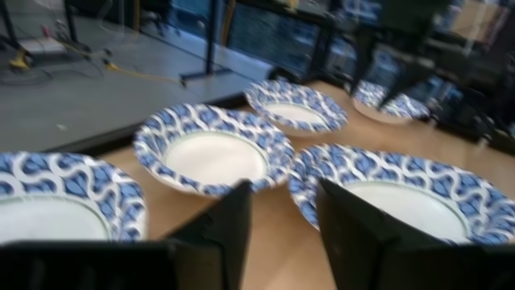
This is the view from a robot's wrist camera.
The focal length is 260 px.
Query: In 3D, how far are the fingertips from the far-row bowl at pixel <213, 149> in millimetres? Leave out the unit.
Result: 261
